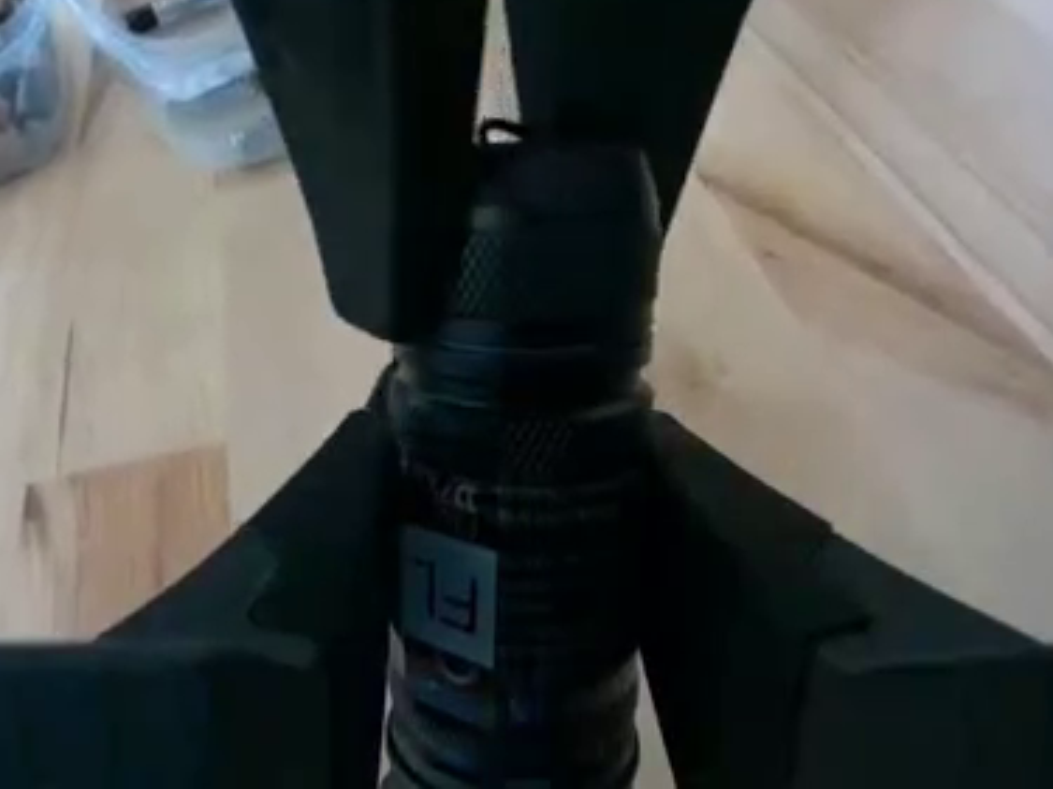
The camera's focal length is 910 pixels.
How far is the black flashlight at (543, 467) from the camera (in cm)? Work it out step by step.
True size ≈ 2.4 cm
Opposite edges: (396, 461), (646, 472)
Size in the image = sqrt((646 - 396)^2 + (472 - 461)^2) = 250 px
Distance from the camera = focal length * true size / size in the image = 910 * 2.4 / 250 = 8.7 cm
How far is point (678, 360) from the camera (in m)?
0.213
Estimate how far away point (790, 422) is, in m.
0.197
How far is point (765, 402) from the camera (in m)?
0.202
